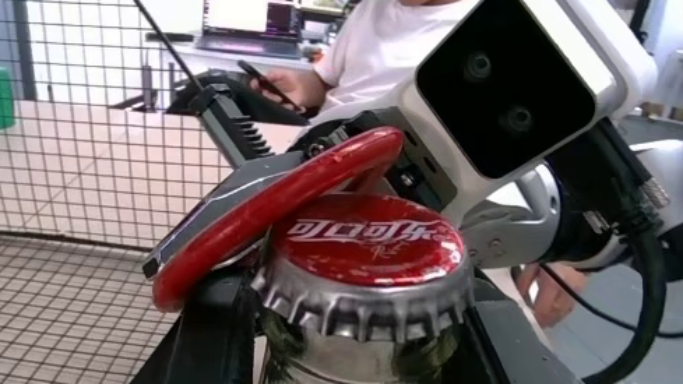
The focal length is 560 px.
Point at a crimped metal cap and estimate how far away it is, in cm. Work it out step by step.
Position in the image: (366, 268)
Edges: (263, 268), (471, 268)
Size in pixels = 471 - 263 = 208 px
True size ≈ 2.7 cm
Distance = focal length × true size / size in pixels = 560 × 2.7 / 208 = 7.3 cm
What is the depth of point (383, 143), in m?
0.08
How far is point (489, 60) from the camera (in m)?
0.13
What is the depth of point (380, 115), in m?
0.16
